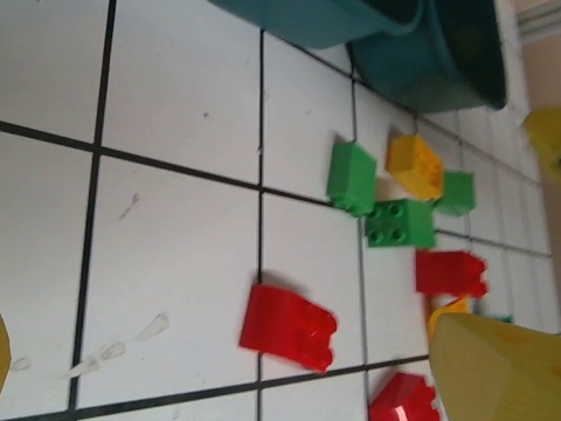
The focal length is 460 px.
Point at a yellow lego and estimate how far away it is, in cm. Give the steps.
Pixel: (414, 164)
Edge pixels: (393, 141), (440, 195)
Span in the image = sqrt((440 - 393)^2 + (195 - 141)^2) = 72 px
True span ≈ 5.7 cm
Distance from the camera = focal length * true span / span in the image = 460 * 5.7 / 72 = 36.4 cm
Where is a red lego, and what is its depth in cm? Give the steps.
Pixel: (286, 326)
Edge pixels: (281, 357), (301, 297)
Span in the image = sqrt((301 - 281)^2 + (357 - 297)^2) = 63 px
True span ≈ 3.0 cm
Distance from the camera = focal length * true span / span in the image = 460 * 3.0 / 63 = 21.9 cm
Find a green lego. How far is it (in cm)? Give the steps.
Pixel: (397, 222)
Edge pixels: (366, 223), (433, 223)
Span in the image = 433 - 366 = 67 px
True span ≈ 4.6 cm
Distance from the camera = focal length * true span / span in the image = 460 * 4.6 / 67 = 31.6 cm
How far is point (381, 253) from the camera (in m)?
0.33
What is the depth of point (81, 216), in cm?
18.1
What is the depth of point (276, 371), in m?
0.24
